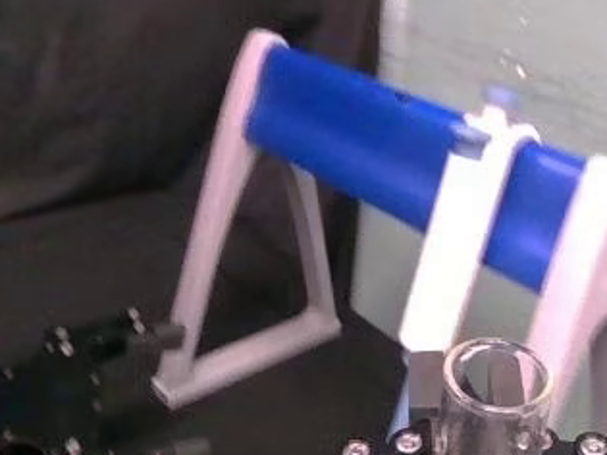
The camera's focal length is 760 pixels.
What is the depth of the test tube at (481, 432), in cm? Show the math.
Real size ≈ 1.7 cm
Opposite edges: (438, 427), (542, 439)
Size in pixels = √((542 - 438)² + (439 - 427)²) = 105 px
Distance = focal length · real size / size in pixels = 760 · 1.7 / 105 = 12.3 cm
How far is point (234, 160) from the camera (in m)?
0.533
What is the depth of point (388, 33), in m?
1.015
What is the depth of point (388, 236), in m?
1.106
